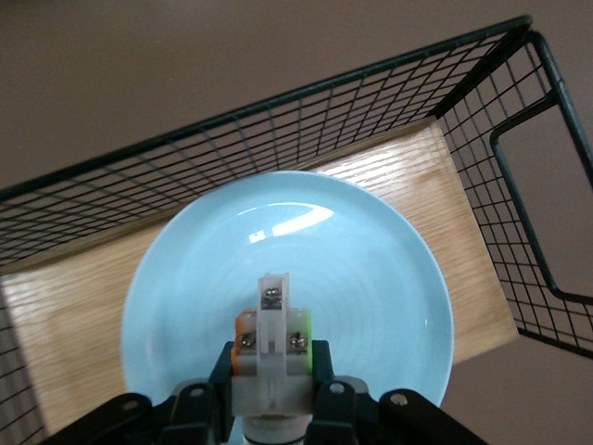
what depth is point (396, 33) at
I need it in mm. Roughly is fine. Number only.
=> 398
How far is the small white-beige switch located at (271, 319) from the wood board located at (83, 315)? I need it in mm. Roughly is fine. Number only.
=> 141
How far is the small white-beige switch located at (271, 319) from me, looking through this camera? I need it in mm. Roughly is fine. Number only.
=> 138
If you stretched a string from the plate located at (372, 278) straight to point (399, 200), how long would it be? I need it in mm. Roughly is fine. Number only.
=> 52
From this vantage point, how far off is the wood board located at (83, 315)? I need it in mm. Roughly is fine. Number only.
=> 213
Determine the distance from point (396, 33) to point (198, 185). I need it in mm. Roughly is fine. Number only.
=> 320
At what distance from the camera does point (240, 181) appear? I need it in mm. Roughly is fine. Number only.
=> 207
